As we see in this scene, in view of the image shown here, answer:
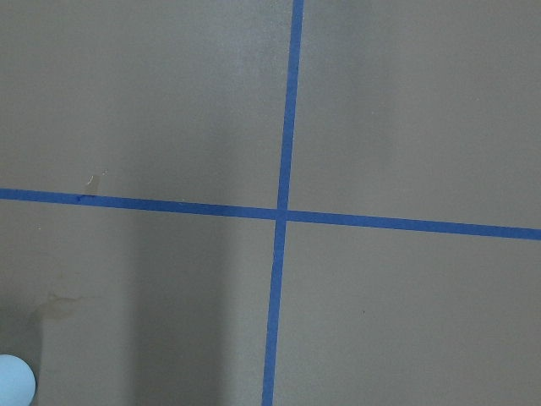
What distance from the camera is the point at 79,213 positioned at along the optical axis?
1.204 feet

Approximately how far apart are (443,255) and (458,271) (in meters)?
0.02

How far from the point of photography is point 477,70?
1.217 feet

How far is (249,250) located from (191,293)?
0.07 metres

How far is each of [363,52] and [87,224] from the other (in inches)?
12.12

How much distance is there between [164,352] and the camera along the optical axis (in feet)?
1.19

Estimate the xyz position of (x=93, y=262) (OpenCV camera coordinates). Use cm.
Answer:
(-16.6, 5.7, 36.5)

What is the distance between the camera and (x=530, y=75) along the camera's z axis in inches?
14.61

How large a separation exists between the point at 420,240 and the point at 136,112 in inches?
11.59

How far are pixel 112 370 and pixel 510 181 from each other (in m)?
0.41

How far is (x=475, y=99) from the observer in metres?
0.37

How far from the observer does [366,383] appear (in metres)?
0.36

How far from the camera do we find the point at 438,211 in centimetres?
36.7

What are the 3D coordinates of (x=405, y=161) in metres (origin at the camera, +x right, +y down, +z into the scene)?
(0.127, -0.038, 0.368)

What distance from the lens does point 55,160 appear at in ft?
1.21

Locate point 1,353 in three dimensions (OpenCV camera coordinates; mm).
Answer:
(-251, 141, 362)

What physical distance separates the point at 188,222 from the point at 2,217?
177 millimetres

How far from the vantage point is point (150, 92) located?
1.217 feet
